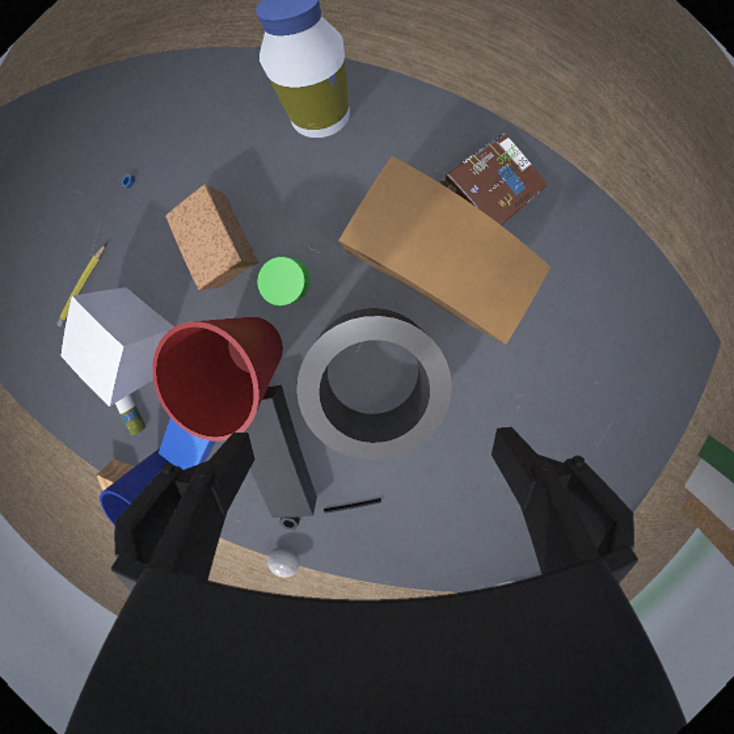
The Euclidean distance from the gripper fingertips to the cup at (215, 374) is 0.157 metres.
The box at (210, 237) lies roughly 0.179 metres from the fingertips.
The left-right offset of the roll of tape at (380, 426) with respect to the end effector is 0.008 metres right.
